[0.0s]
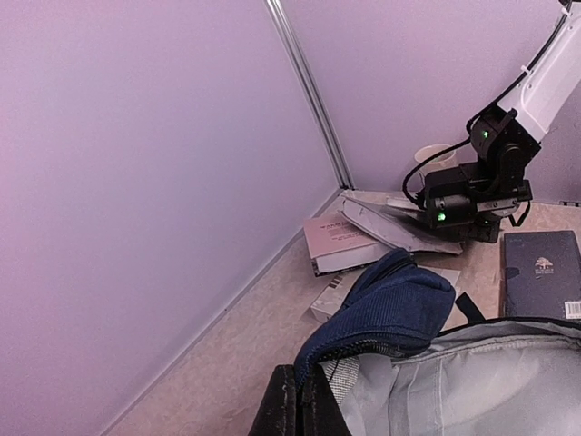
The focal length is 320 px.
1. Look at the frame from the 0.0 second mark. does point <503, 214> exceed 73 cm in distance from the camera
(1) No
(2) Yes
(1)
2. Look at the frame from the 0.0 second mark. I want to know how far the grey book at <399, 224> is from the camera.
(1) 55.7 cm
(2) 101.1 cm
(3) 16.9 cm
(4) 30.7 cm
(1)
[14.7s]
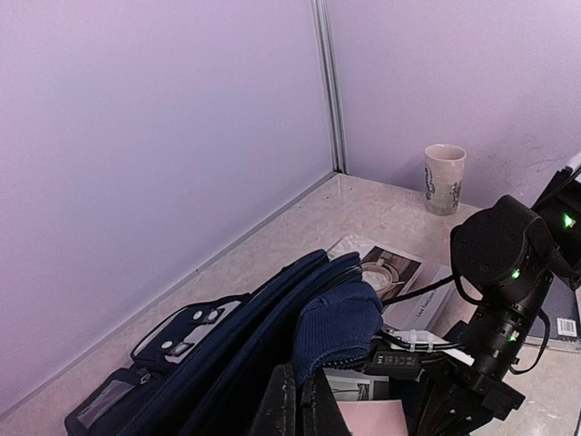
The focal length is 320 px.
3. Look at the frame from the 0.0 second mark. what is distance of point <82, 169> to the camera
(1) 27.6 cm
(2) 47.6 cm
(2)
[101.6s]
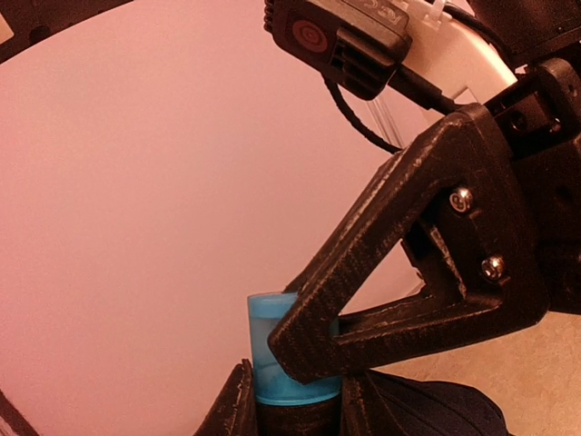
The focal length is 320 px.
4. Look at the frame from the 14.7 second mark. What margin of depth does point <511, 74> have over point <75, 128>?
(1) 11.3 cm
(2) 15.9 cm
(1)
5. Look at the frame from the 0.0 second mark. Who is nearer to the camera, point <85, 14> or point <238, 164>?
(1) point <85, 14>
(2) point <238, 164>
(1)
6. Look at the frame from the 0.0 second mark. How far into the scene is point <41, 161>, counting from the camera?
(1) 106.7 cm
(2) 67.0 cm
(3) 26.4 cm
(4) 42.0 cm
(4)
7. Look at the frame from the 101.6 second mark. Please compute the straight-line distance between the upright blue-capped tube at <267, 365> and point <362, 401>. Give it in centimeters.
2.8 cm.
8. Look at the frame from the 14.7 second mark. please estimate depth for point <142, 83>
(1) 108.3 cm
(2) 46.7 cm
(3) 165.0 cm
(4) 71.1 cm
(2)
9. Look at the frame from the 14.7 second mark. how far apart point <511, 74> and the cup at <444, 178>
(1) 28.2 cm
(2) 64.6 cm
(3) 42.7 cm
(1)
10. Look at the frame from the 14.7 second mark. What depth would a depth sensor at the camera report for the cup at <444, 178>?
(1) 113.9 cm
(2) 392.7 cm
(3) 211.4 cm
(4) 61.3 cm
(4)
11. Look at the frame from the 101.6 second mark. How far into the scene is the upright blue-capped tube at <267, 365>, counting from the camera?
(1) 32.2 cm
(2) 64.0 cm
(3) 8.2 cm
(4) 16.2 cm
(3)
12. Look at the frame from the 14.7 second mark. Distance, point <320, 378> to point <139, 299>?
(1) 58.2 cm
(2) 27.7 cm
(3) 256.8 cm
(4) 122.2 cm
(1)
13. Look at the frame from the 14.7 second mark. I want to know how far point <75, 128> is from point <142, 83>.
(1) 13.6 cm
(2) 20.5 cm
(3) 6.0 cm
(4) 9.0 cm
(1)
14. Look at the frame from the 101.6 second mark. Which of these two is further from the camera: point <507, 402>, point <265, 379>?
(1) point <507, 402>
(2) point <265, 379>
(1)
